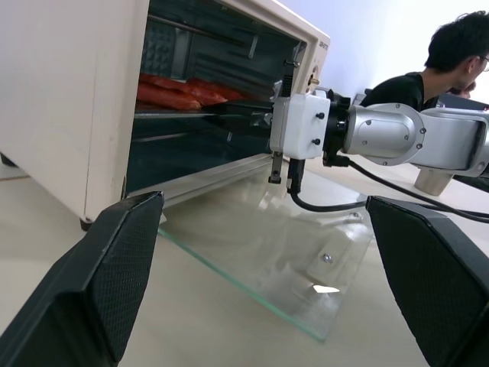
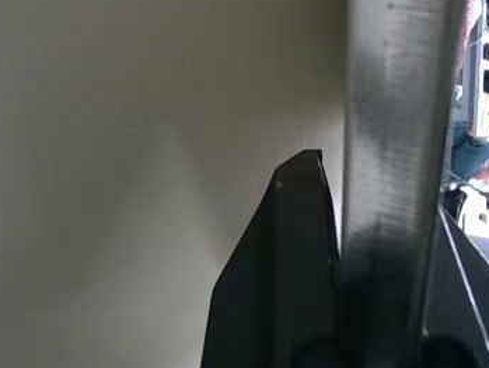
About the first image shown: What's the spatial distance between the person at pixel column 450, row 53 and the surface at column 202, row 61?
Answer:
95.3 cm
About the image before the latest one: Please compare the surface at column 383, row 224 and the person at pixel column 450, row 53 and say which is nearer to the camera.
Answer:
the surface at column 383, row 224
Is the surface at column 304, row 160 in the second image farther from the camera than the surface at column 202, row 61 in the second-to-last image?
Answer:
no
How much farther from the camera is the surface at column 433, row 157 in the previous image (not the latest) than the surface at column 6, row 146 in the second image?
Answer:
19.7 cm
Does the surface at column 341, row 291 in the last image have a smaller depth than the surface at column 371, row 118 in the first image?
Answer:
yes
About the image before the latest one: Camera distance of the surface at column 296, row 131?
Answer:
24.6 cm
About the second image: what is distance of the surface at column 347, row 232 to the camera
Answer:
6.1 cm
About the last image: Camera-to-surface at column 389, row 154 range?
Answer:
5.7 cm
